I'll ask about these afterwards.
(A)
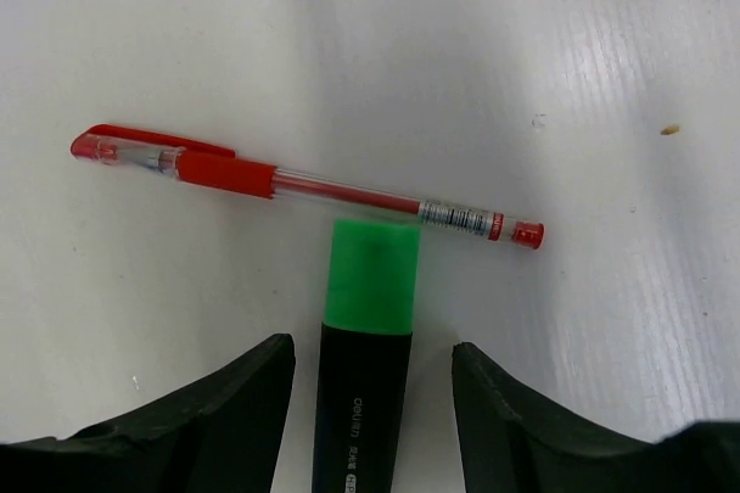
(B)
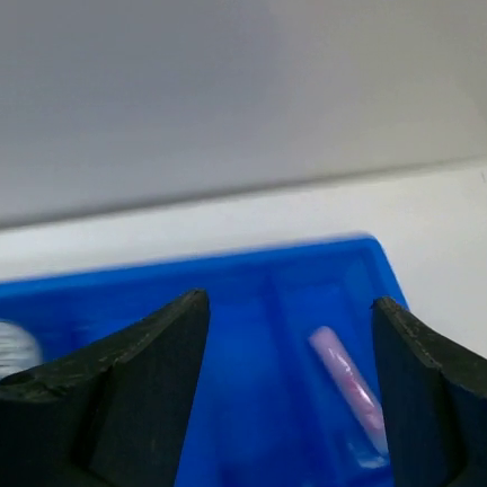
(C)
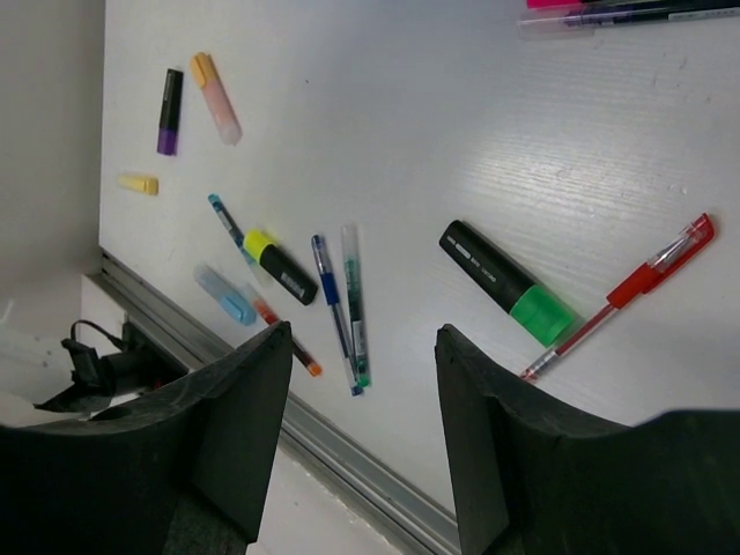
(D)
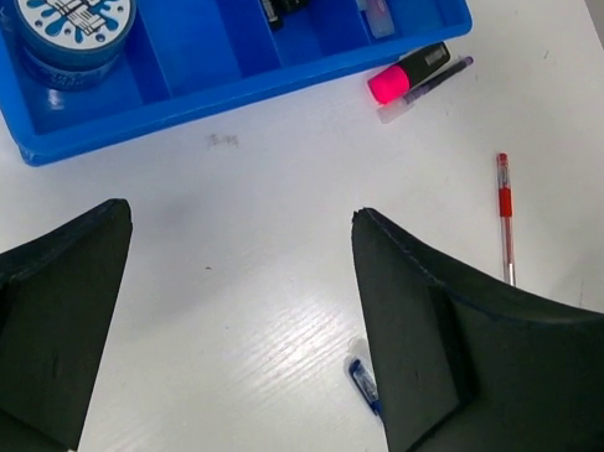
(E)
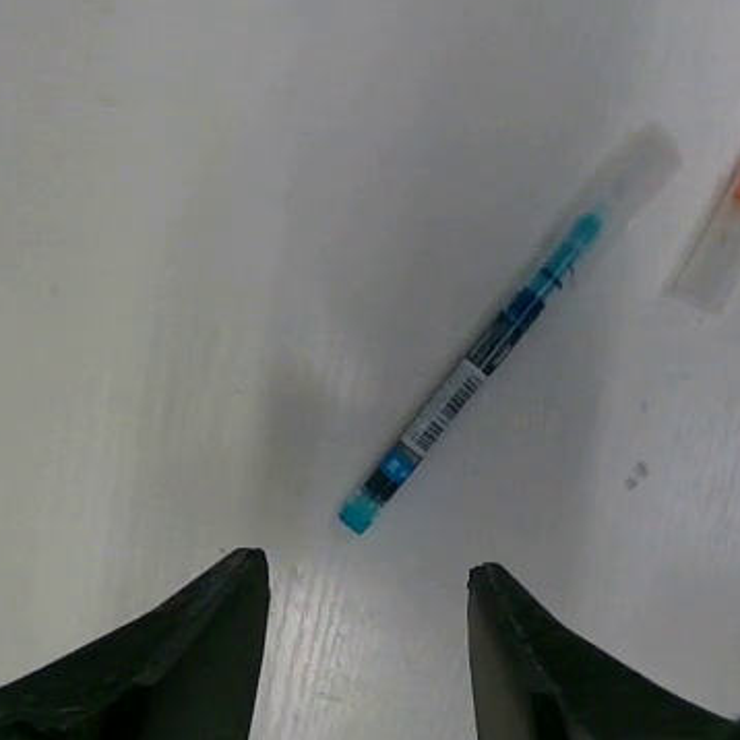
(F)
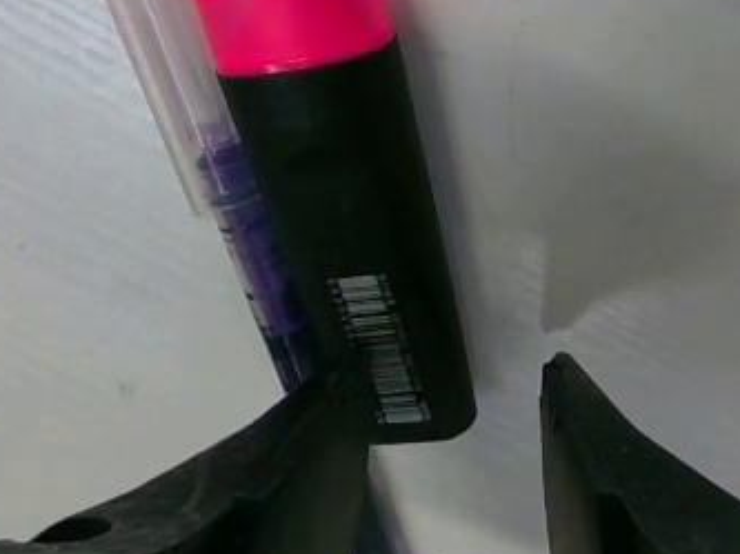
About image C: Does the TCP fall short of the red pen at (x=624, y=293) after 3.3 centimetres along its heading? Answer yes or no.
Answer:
yes
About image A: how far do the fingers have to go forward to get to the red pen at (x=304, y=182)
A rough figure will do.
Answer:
4 centimetres.
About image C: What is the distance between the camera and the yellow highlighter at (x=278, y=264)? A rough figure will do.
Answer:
It's roughly 45 centimetres from the lens.
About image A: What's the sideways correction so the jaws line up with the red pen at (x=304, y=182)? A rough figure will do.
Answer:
Just about 2 centimetres to the left.
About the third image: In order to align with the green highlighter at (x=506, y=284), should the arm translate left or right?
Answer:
My answer: right.
